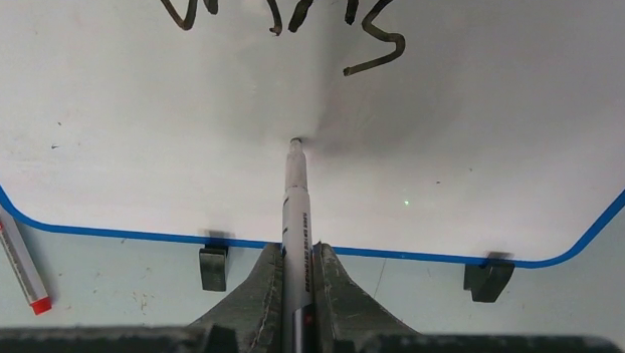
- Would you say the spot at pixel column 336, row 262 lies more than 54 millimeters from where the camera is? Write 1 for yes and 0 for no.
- 1
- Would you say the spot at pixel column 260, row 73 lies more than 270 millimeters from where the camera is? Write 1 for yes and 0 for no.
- 0
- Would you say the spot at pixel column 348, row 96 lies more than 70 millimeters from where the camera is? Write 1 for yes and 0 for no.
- 1
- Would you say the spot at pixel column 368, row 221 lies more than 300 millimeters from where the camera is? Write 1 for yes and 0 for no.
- 0
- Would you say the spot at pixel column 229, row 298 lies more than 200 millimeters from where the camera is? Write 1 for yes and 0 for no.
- 0
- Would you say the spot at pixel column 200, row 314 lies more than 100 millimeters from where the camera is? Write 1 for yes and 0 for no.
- 1
